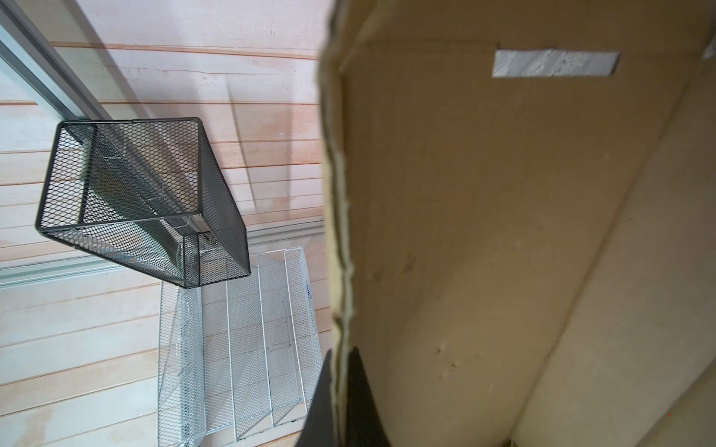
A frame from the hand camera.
Input: need distance pixel column 62, row 395 to pixel column 524, row 400
Give it in metres. Leave out the unit.
Output: 0.834
Input: what is distance of pixel column 65, row 381 to the camera
Give it in metres. Leave out the unit.
Output: 0.535
Input: What is the distance between the camera and pixel column 221, row 292 (metres)? Leave out the unit.
Output: 0.629
Input: What's the spatial distance between pixel column 259, row 358 and pixel column 153, row 103 (metres)? Leave out the unit.
Output: 0.532
Input: Depth of pixel column 62, row 395 minus depth of pixel column 250, row 38 (metres)? Leave out the unit.
Output: 0.262
Input: Work out how far pixel column 259, row 358 is from the camera's viewpoint. Give it in metres. Leave out the unit.
Output: 0.598
